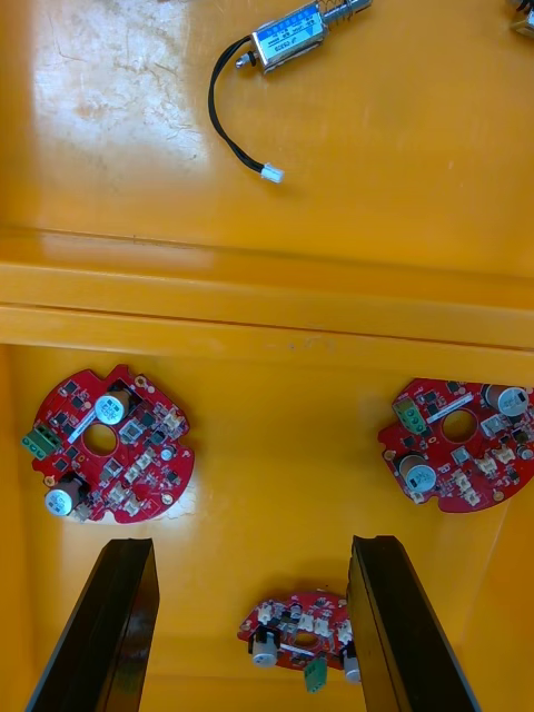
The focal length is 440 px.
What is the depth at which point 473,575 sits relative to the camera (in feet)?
0.949

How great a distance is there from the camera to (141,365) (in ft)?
0.770

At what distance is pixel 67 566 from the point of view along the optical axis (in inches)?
11.02

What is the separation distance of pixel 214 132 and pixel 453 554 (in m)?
0.290

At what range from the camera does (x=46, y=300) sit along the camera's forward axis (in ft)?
0.518

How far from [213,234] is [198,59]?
0.248 ft

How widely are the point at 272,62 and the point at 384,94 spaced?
5.5cm

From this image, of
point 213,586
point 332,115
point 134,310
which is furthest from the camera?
point 213,586

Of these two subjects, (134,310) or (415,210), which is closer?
(134,310)

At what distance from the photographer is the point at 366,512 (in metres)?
0.270

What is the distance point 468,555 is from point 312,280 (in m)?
0.227

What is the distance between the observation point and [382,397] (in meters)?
0.246

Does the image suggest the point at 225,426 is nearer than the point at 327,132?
No

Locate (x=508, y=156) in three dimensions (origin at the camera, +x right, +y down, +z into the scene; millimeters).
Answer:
(121, -91, 208)

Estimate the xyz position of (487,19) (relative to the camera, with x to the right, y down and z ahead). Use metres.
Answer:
(0.101, -0.143, 0.189)

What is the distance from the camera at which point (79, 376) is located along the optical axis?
0.234 metres

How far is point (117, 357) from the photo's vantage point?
23.3 cm

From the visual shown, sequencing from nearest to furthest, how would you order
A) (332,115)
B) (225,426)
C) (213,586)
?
(332,115) < (225,426) < (213,586)

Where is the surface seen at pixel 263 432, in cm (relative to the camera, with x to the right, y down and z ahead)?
(0.4, 5.0, 25.0)

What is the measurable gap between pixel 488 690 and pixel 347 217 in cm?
31.3

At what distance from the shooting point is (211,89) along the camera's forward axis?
195 mm

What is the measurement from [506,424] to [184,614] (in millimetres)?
240

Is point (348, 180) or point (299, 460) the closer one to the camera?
point (348, 180)
